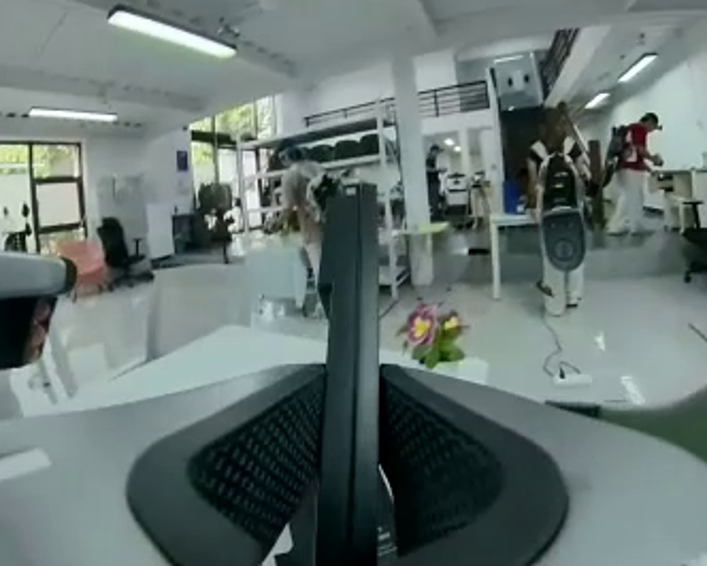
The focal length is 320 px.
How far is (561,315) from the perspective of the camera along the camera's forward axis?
234.3 cm

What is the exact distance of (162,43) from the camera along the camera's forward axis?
2.512 m

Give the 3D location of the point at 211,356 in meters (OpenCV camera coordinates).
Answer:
(-0.344, 0.189, 0.766)

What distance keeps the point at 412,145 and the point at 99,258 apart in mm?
5098

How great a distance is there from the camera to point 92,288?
14.398 feet

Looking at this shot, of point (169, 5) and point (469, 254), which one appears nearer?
point (169, 5)

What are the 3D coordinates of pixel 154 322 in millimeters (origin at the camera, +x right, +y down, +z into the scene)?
(-743, 172, 1121)

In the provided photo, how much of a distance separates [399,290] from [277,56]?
126.77 inches

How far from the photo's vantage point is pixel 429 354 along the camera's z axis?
501 millimetres

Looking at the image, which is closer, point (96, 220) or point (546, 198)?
point (546, 198)

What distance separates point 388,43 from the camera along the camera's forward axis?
3.015m

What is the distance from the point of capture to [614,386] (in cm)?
143.6

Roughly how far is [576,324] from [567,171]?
1.136 m

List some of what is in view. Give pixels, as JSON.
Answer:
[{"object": "black telephone handset", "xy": [348, 318]}]

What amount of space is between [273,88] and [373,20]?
1825mm

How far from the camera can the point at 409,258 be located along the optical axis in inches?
144.40

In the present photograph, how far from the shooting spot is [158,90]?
3.758 m

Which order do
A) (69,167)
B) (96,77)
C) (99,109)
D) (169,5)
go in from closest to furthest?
(169,5) < (96,77) < (99,109) < (69,167)
